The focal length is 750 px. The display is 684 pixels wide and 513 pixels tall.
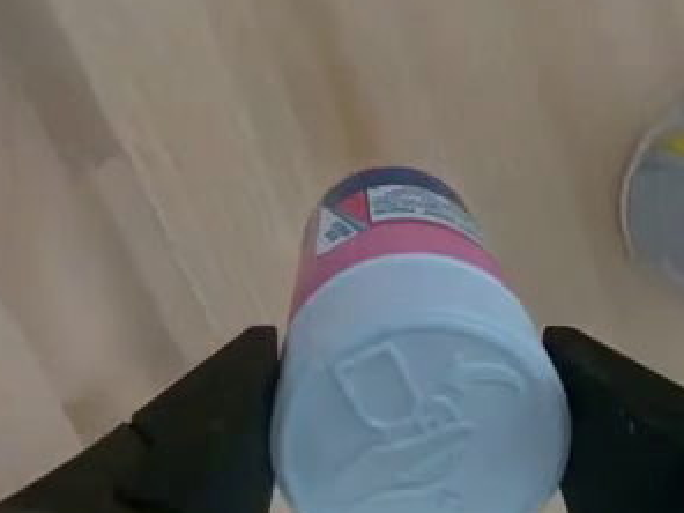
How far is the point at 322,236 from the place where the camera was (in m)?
0.129

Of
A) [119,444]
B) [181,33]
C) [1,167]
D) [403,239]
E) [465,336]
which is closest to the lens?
[119,444]

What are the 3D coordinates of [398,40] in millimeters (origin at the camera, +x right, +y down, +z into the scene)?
(16, -60, 206)

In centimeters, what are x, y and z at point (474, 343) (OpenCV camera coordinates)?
(1.6, 1.0, 9.0)

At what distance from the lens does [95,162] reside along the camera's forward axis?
10.08 inches

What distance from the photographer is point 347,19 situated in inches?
8.03

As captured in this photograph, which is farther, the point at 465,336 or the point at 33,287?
the point at 33,287

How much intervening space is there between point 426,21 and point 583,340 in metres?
0.130

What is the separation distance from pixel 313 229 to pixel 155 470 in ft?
0.258

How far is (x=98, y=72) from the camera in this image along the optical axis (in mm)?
204

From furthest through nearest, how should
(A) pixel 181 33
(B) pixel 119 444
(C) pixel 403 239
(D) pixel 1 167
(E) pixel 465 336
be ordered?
(D) pixel 1 167
(A) pixel 181 33
(C) pixel 403 239
(E) pixel 465 336
(B) pixel 119 444

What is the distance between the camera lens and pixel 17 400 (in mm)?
283

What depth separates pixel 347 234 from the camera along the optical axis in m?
0.120

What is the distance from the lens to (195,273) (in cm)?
22.4

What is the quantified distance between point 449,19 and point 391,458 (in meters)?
0.146

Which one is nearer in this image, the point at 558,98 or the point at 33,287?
the point at 558,98

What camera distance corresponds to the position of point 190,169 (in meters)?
0.214

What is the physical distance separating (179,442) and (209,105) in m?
0.153

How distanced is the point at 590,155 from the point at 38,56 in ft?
0.587

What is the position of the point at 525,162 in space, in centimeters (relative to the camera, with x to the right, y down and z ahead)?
(5.5, -2.8, 22.0)

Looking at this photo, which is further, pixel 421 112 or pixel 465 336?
pixel 421 112

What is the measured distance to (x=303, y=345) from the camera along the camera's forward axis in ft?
0.313
